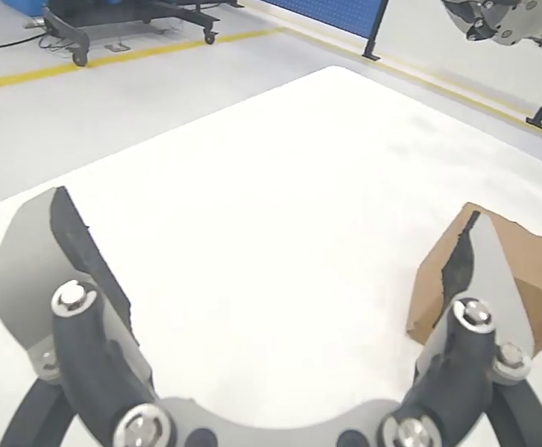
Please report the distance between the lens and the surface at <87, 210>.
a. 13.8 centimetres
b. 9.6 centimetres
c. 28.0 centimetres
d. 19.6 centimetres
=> c. 28.0 centimetres
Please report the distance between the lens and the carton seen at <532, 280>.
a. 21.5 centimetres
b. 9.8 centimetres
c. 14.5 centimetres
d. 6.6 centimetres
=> a. 21.5 centimetres
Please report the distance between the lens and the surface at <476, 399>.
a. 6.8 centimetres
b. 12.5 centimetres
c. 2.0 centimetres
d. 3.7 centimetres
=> a. 6.8 centimetres
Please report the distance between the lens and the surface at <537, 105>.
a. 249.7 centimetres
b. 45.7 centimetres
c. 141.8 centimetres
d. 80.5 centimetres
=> a. 249.7 centimetres
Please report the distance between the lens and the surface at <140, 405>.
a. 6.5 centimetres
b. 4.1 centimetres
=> a. 6.5 centimetres
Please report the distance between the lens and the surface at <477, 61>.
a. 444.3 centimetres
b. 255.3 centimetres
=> b. 255.3 centimetres
